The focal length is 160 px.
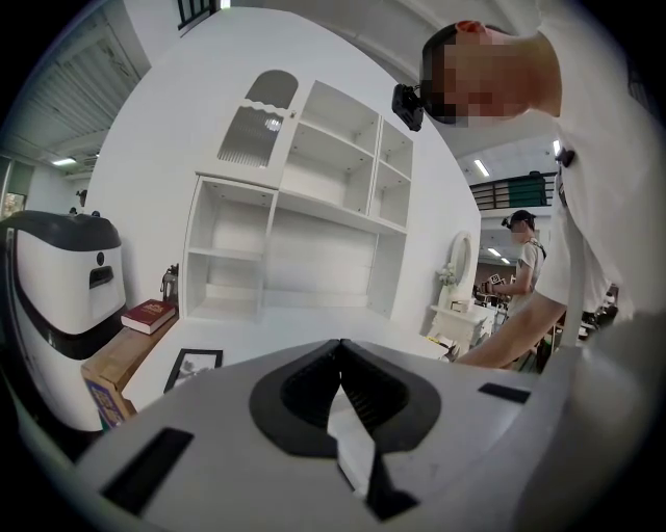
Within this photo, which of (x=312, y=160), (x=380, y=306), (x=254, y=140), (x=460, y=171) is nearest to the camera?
(x=254, y=140)

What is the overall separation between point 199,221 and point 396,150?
1.217 metres

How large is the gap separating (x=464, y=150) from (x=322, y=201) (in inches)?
214.33

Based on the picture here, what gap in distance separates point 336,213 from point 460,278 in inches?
68.31

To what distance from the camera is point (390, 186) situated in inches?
36.85

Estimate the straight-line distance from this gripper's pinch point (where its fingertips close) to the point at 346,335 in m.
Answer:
0.565

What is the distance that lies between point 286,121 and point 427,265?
1.409 metres

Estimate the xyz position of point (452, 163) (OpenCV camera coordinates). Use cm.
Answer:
(134.7, -116.4, 139.9)

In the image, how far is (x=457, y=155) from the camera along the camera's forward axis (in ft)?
11.088

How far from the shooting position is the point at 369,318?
2.788 ft

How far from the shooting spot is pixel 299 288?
868mm

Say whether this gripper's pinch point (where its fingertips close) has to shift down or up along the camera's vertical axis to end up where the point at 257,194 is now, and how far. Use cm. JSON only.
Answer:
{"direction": "up", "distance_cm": 31.1}

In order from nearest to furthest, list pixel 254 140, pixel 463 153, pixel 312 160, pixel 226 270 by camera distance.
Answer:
pixel 254 140
pixel 226 270
pixel 312 160
pixel 463 153

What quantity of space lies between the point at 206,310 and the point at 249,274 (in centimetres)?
27.0

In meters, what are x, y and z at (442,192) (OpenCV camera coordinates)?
(1.059, -0.704, 1.313)

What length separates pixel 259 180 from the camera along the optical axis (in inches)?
18.53

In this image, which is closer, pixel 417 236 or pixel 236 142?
pixel 236 142

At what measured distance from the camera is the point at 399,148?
0.896 m

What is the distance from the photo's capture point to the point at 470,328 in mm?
1001

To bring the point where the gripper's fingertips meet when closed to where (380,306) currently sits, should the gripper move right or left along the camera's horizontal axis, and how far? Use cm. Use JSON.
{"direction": "right", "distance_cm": 26.9}

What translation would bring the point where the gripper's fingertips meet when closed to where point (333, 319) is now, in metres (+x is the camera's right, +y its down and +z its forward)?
(-0.023, 0.230, 0.648)

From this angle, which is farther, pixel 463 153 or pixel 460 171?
pixel 463 153

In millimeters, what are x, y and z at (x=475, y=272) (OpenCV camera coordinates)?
(1953, 137, 1788)

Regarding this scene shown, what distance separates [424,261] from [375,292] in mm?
594

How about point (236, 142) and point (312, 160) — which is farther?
point (312, 160)

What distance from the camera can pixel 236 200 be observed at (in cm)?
62.0

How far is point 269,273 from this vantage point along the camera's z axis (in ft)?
2.590
